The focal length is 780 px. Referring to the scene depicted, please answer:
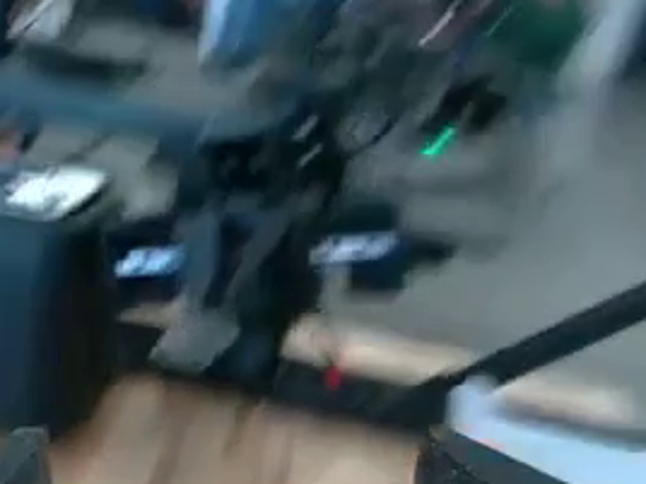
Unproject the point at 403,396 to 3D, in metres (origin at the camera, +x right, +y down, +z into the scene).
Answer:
(0.068, 0.136, 0.699)

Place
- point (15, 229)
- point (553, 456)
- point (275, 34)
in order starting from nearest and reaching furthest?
point (15, 229), point (553, 456), point (275, 34)

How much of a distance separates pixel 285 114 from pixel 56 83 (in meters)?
0.691

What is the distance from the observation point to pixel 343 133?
1.731 feet

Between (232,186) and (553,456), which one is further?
(553,456)

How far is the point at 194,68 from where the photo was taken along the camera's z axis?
1335 millimetres

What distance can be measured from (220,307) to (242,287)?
0.029 metres

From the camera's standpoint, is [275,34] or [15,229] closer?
[15,229]

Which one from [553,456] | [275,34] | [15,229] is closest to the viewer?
[15,229]

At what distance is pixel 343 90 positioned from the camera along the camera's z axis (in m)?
0.536

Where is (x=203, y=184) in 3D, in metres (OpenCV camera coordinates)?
(-0.074, -0.035, 0.482)

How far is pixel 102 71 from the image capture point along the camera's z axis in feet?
3.763

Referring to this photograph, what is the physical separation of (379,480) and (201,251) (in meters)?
0.264

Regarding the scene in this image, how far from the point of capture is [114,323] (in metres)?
0.583

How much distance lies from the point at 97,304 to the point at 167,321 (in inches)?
8.14

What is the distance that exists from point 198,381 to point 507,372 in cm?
25.7

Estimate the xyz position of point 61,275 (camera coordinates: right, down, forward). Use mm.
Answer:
(-172, 21, 496)

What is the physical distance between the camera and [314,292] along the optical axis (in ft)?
1.555

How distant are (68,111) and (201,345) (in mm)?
487

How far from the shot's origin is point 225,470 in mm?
578

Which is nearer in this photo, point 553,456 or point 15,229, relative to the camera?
point 15,229

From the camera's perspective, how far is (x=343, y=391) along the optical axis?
701mm

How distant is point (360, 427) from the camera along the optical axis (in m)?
0.682
